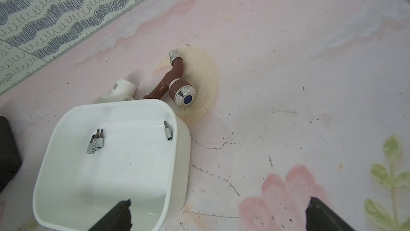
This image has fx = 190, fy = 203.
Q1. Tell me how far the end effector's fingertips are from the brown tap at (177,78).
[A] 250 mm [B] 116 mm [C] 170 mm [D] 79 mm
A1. [A]

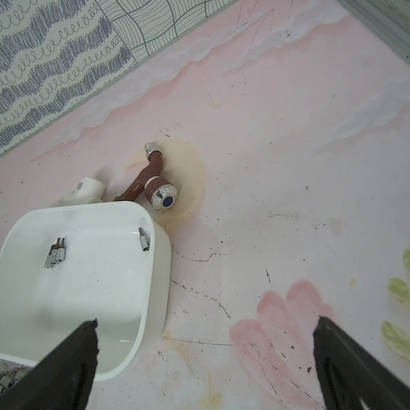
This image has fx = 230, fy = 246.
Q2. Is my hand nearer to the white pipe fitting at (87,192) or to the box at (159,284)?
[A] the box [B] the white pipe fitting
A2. [A]

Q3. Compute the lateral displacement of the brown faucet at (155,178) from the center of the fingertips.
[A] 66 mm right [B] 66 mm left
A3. [B]

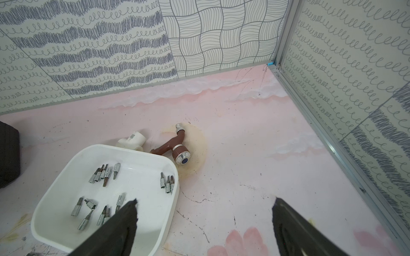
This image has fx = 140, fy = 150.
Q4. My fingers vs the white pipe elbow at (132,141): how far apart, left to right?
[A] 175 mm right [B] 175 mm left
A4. [B]

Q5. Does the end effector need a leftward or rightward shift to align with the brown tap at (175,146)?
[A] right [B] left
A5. [B]

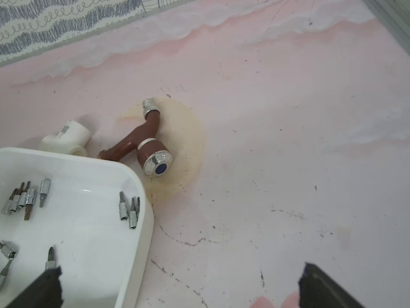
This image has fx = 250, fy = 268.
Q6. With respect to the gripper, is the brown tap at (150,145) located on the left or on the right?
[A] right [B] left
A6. [B]

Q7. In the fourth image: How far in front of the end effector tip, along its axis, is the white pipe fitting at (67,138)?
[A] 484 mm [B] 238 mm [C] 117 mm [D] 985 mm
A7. [B]

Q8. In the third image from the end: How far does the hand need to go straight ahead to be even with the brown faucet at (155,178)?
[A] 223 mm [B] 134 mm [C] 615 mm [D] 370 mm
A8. [A]

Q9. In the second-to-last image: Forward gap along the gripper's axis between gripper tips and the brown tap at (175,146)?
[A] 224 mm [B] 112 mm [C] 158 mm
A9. [A]

